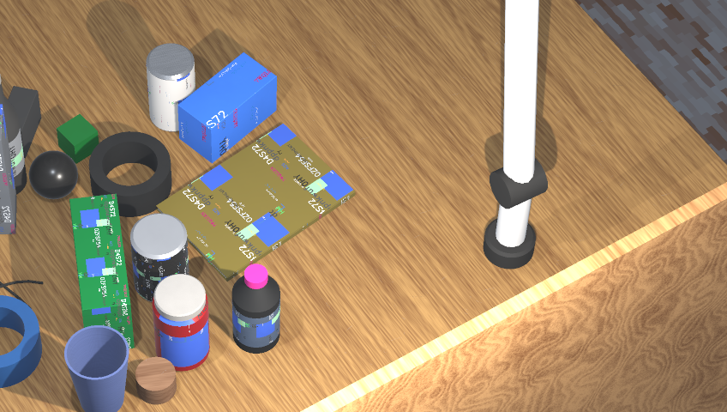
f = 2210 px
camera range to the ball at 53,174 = 3.0 m
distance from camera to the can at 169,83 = 3.0 m
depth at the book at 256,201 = 3.0 m
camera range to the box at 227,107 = 3.0 m
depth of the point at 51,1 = 3.3 m
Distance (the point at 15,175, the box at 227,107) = 0.3 m
